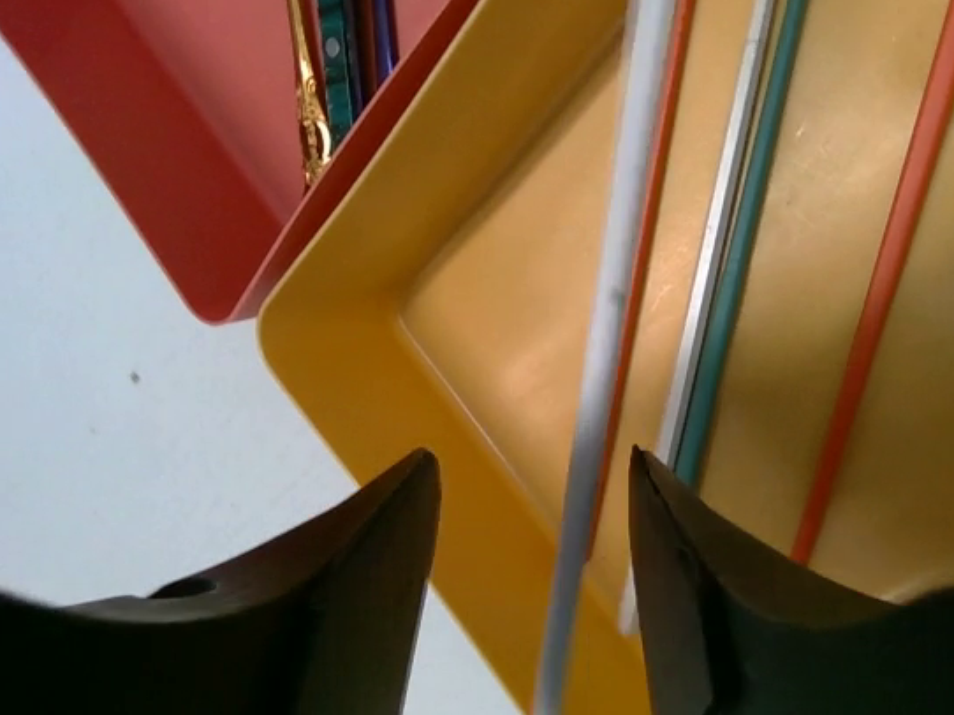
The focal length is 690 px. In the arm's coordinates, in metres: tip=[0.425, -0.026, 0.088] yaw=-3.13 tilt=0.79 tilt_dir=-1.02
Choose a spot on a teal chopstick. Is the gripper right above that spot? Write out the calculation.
Teal chopstick: pixel (727, 300)
Where the gripper would land: (655, 395)
Offset right in the picture ≈ 0.021 m
Offset up in the picture ≈ 0.031 m
Picture right, in the arm's axes = (cos(yaw), sin(yaw)) = (cos(-3.13), sin(-3.13)) = (-1.000, -0.012)
Picture up, in the arm's axes = (-sin(yaw), cos(yaw)) = (0.012, -1.000)
Move = offset right × picture right + offset up × picture up = 0.021 × (-1.000, -0.012) + 0.031 × (0.012, -1.000) = (-0.021, -0.031) m
Goal = tip + move = (0.425, -0.026) + (-0.021, -0.031) = (0.404, -0.057) m
Distance to move = √((-0.021)² + (-0.031)²) = 0.037 m
Lined up (within 0.02 m)? 0.037 ≥ 0.02, so no
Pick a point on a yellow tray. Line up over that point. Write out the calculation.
Yellow tray: pixel (426, 323)
Where the gripper would land: (655, 395)
Offset right in the picture ≈ -0.086 m
Offset up in the picture ≈ 0.017 m
Picture right, in the arm's axes = (cos(yaw), sin(yaw)) = (cos(-3.13), sin(-3.13)) = (-1.000, -0.012)
Picture up, in the arm's axes = (-sin(yaw), cos(yaw)) = (0.012, -1.000)
Move = offset right × picture right + offset up × picture up = -0.086 × (-1.000, -0.012) + 0.017 × (0.012, -1.000) = (0.086, -0.016) m
Goal = tip + move = (0.425, -0.026) + (0.086, -0.016) = (0.511, -0.042) m
Distance to move = √(0.086² + (-0.016)²) = 0.087 m
Lined up before the move (within 0.02 m)? 0.087 ≥ 0.02, so no
